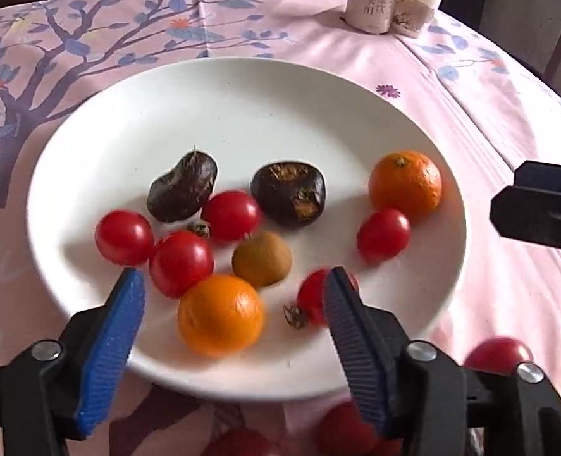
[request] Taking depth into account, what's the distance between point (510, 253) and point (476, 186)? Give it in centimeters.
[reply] 6.7 cm
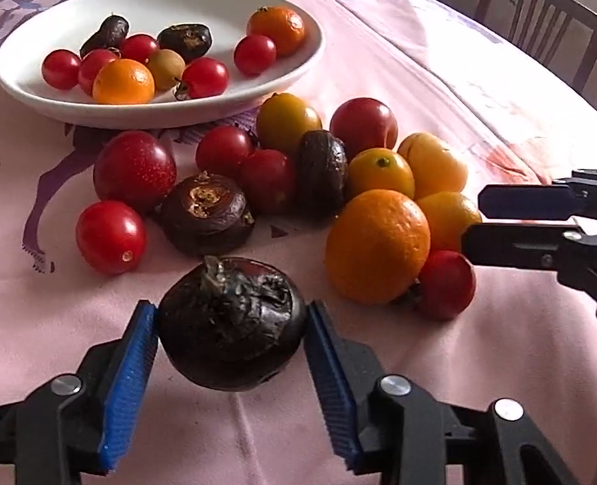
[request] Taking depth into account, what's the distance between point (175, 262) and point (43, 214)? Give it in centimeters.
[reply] 7.8 cm
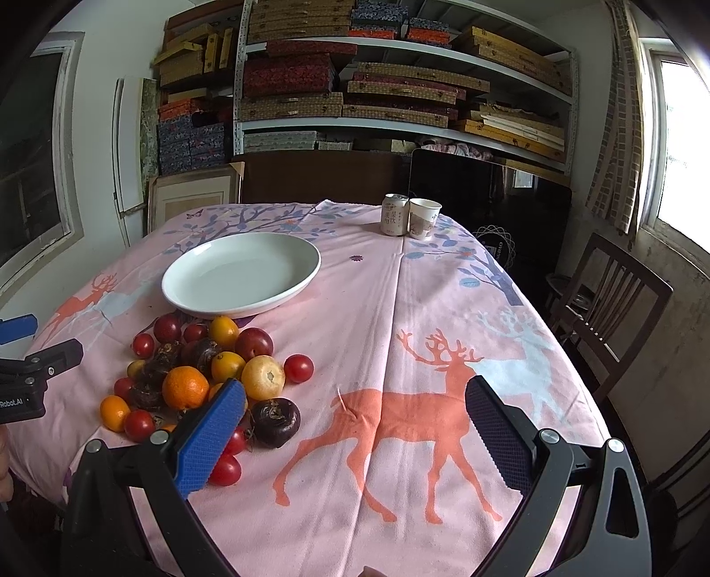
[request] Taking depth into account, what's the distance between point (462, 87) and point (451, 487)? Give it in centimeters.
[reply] 165.6 cm
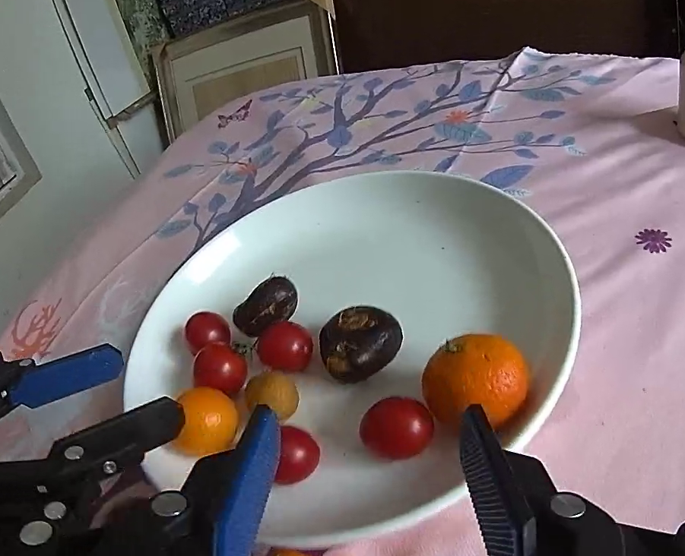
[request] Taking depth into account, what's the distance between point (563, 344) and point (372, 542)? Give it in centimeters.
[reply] 12.1 cm
